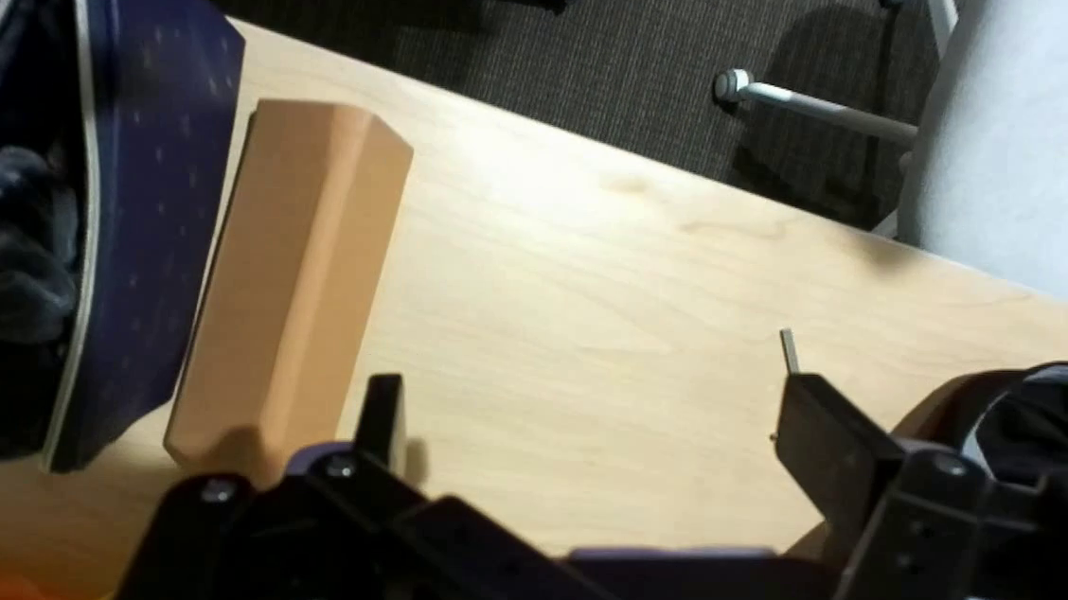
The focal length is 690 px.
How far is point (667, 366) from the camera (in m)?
0.365
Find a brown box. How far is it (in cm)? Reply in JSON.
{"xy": [325, 163], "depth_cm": 26.6}
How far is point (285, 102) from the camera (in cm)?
28.7
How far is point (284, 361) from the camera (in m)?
0.271
